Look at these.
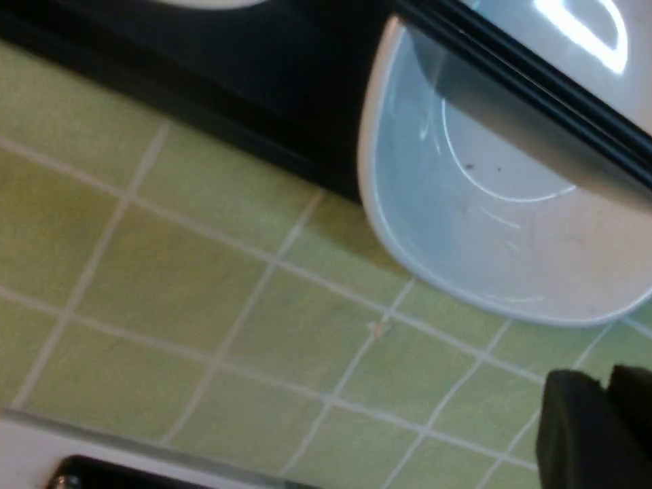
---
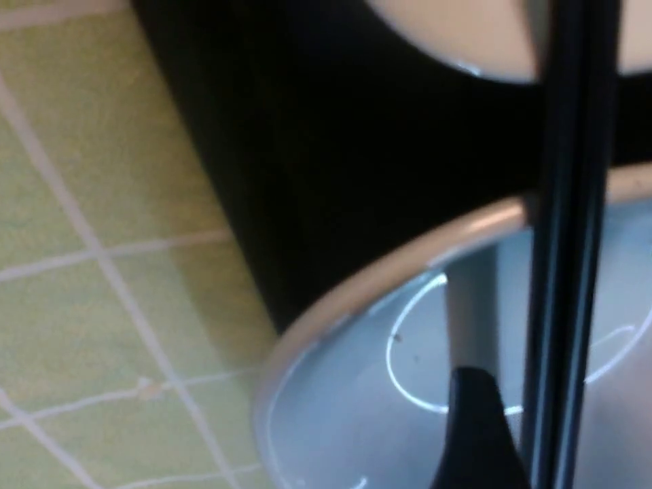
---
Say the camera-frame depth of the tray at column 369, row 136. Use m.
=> 0.115
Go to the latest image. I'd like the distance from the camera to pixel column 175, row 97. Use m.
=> 0.105
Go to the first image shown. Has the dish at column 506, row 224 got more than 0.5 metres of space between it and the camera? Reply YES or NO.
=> NO
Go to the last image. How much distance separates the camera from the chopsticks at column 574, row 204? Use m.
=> 0.095
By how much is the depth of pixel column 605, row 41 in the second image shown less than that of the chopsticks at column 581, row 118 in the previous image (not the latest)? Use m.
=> 0.098
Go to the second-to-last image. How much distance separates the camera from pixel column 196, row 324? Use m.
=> 0.198
